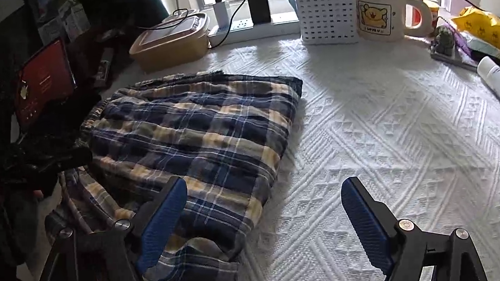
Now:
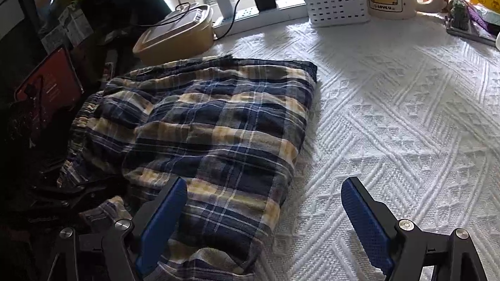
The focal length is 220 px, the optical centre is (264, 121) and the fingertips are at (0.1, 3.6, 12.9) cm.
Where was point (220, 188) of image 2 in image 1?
[209, 185]
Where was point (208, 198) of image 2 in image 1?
[198, 194]
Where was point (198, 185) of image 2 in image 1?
[188, 182]
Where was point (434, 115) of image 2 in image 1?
[409, 134]
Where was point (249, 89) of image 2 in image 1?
[237, 102]
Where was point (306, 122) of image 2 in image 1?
[289, 132]
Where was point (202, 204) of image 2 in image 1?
[192, 199]
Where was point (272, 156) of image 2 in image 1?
[254, 160]
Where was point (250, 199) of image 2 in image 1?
[235, 196]
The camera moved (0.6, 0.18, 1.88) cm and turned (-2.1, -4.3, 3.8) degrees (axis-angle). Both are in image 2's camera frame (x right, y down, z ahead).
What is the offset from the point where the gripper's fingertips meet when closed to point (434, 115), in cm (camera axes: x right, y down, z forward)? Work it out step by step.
Match in image 1: (409, 134)
Lens distortion: too large to triangulate
Depth by eye ≈ 13.9 cm
Right of the camera ≈ 13.9 cm
Down from the camera ≈ -0.5 cm
Offset = (right, down, depth) − fingertips = (13.9, -0.5, 13.9) − (0.1, 3.6, 12.9) = (13.8, -4.1, 1.0) cm
Between the fingers? no
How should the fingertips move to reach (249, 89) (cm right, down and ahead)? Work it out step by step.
Match in image 1: (237, 102)
Lens distortion: small
Without the rotation = (237, 102) rotated by (2.1, 4.3, -3.8) degrees = (252, 95)
Disparity in y = 95 − 89 = 6 px, too small to triangulate
Depth by eye ≈ 18.0 cm
Right of the camera = (x − centre x) × depth / focal length = (249 − 264) × 18.0 / 220 = -1.2 cm
Down from the camera = (y − centre y) × depth / focal length = (89 − 121) × 18.0 / 220 = -2.6 cm
Offset = (right, down, depth) − fingertips = (-1.2, -2.6, 18.0) − (0.1, 3.6, 12.9) = (-1.3, -6.2, 5.1) cm
Between the fingers? no
